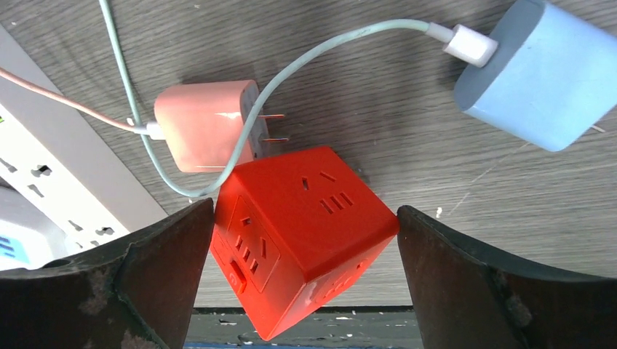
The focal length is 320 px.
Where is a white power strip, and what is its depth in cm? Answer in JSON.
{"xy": [60, 166], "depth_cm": 16.9}
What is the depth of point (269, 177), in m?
0.131
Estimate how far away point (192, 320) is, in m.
0.319
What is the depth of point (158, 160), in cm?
19.5
